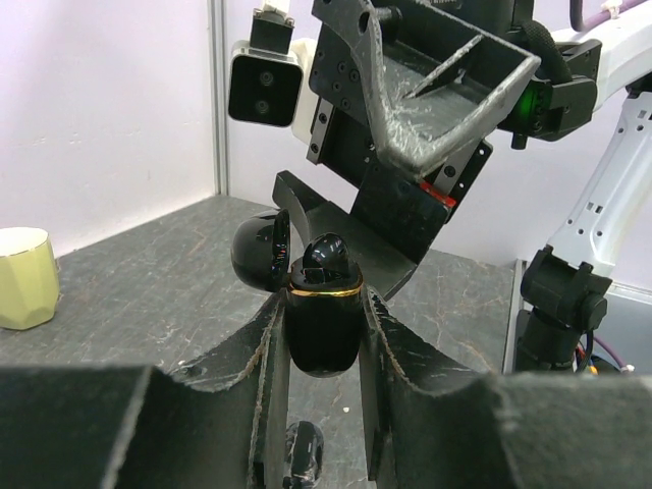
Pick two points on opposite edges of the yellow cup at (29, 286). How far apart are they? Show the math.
Actual size ≈ 12.5 cm
Endpoints: (29, 228), (29, 328)
Apparent size = 328 - 228 = 100 px
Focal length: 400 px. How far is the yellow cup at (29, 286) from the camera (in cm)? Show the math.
Distance from the camera = focal length * actual size / apparent size = 400 * 12.5 / 100 = 50.0 cm
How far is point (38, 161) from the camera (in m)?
0.631
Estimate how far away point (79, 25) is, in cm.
63.6
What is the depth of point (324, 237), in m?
0.135
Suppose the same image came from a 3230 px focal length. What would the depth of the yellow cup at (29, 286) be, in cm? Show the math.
Distance from the camera = focal length * actual size / apparent size = 3230 * 12.5 / 100 = 403.8 cm
